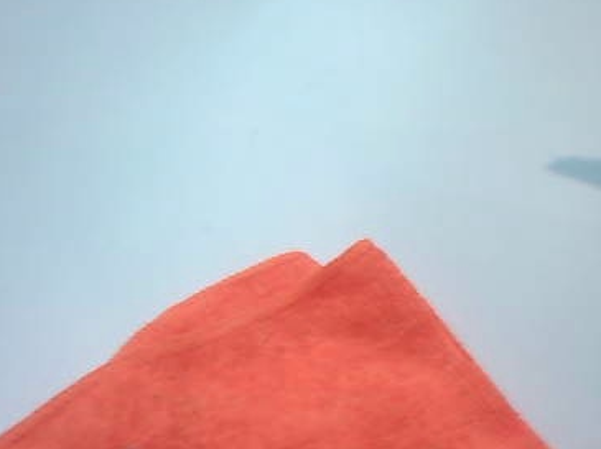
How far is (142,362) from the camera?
0.736 feet

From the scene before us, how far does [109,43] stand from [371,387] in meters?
0.233

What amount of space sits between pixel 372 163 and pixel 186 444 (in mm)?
150

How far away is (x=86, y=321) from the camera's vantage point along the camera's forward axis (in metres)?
0.259

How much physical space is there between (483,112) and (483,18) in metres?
0.081

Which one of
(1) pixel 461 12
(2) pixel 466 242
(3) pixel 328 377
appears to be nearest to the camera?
(3) pixel 328 377

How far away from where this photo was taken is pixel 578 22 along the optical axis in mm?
388

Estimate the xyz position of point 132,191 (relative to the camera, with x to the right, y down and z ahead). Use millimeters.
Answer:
(-66, -13, 302)

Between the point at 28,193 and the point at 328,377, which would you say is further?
the point at 28,193

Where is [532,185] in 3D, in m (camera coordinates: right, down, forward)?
(0.096, -0.016, 0.303)

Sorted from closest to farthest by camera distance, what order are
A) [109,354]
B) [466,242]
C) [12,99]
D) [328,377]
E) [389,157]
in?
[328,377] → [109,354] → [466,242] → [389,157] → [12,99]

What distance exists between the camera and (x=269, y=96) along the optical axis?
34.5 cm

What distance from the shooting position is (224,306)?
9.66 inches

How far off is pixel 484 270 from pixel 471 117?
0.091m

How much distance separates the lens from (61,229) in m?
0.289

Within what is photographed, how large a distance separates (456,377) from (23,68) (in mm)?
252

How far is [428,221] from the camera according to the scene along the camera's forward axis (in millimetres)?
289

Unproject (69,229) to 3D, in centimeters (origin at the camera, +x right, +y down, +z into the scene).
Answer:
(-8.6, 0.2, 28.8)

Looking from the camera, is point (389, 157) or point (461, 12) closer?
point (389, 157)

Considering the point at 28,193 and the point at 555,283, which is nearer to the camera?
the point at 555,283

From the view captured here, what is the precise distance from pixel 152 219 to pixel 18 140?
0.077 metres

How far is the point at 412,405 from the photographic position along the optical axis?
0.220m

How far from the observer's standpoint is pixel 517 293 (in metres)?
0.264
